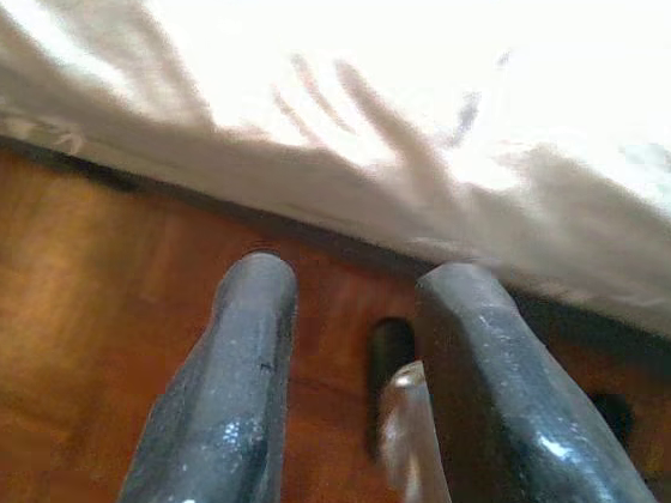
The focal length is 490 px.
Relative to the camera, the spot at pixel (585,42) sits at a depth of 250 millimeters.
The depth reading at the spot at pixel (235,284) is 88 millimeters.
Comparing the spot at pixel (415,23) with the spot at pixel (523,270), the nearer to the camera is the spot at pixel (415,23).
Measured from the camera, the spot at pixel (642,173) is 248 millimeters away.
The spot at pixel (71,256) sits 744 millimeters from the camera.
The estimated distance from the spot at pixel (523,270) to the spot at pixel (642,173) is 81 millimeters.
